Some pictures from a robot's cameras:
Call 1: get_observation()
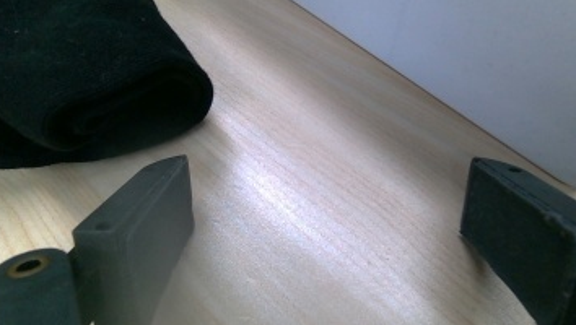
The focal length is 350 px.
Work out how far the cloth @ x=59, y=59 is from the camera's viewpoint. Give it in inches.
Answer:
3.4
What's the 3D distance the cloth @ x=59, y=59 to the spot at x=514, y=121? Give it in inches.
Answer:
4.9
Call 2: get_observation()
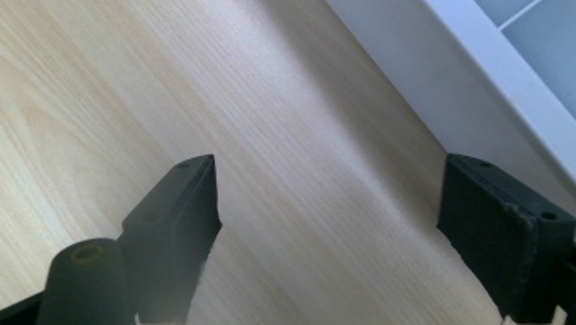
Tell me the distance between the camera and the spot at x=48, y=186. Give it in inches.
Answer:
6.6
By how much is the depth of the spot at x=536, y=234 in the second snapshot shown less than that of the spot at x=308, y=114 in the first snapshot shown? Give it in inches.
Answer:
2.2
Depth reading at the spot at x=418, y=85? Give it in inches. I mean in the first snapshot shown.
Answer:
4.9
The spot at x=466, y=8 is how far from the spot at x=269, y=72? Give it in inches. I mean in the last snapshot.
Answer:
3.9
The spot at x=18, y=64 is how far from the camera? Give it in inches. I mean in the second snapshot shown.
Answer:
6.8
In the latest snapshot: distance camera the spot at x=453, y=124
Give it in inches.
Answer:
5.3
